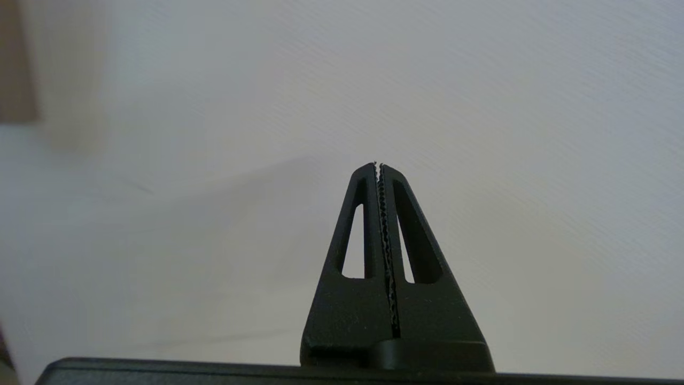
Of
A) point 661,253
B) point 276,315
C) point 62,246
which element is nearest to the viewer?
point 661,253

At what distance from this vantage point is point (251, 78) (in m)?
0.149

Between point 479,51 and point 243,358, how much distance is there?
0.245m

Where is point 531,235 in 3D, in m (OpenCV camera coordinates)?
(0.079, 0.018, 0.143)

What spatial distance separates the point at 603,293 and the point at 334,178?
0.399 feet

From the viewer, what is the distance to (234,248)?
199 mm

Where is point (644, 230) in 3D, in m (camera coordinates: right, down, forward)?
(0.124, 0.015, 0.140)

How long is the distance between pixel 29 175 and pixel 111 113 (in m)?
0.109

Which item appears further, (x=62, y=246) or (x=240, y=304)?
(x=62, y=246)

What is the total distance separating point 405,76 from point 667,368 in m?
0.170

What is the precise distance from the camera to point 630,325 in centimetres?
14.2

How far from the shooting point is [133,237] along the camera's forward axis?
0.227 meters

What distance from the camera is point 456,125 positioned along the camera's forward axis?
0.155 meters

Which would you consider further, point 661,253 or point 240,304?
point 240,304

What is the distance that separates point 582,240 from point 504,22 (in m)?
0.096

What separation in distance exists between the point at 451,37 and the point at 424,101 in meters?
0.029

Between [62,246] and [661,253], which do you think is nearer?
[661,253]

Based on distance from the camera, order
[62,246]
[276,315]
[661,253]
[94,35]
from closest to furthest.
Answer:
1. [661,253]
2. [94,35]
3. [276,315]
4. [62,246]

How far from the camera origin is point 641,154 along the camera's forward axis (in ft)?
0.479

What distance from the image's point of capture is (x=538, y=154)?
0.151 metres

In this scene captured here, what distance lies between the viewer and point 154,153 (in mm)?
186

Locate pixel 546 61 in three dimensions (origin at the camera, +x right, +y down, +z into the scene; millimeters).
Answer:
(87, -56, 147)

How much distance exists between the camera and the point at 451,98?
0.505 ft
